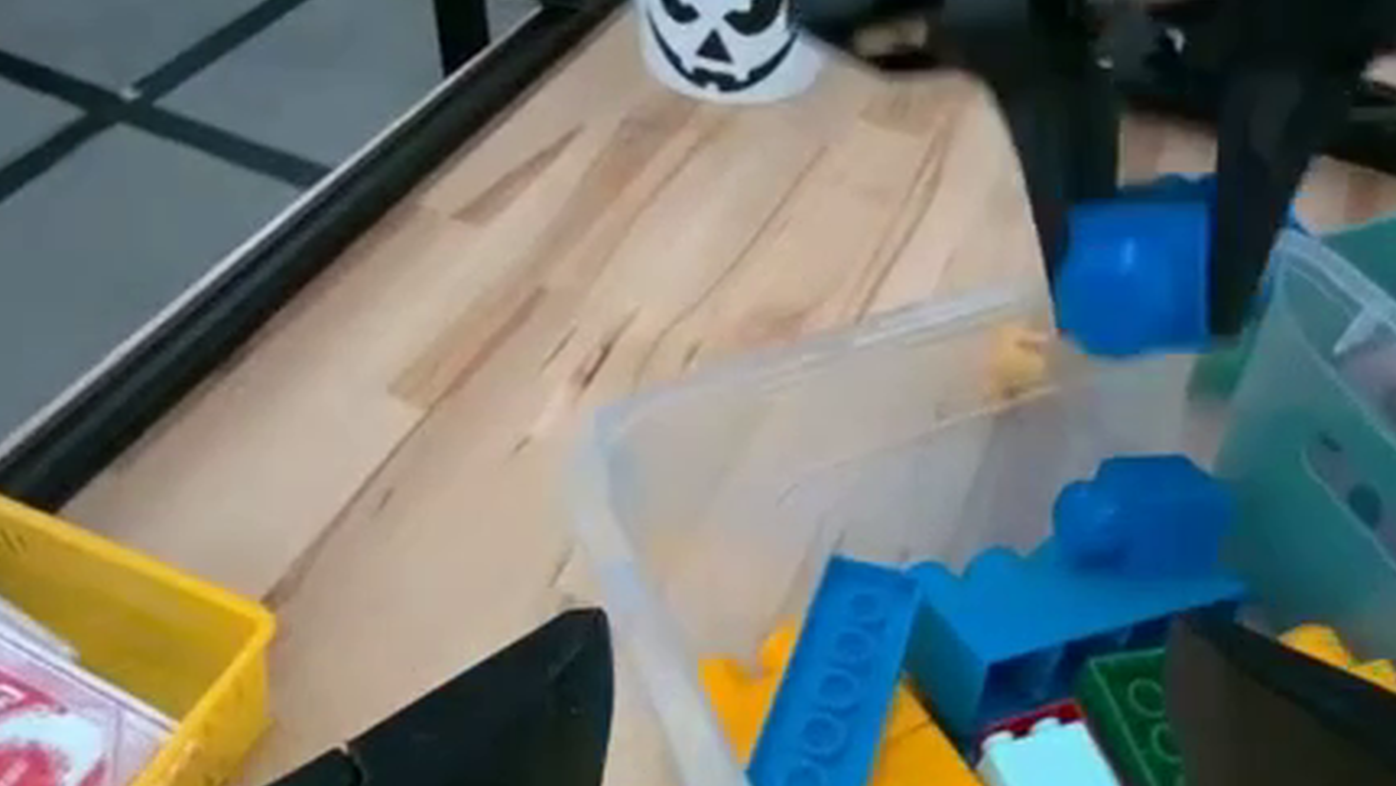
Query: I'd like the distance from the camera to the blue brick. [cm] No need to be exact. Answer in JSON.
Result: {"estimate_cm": 23}
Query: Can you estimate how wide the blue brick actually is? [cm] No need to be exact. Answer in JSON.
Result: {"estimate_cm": 3}
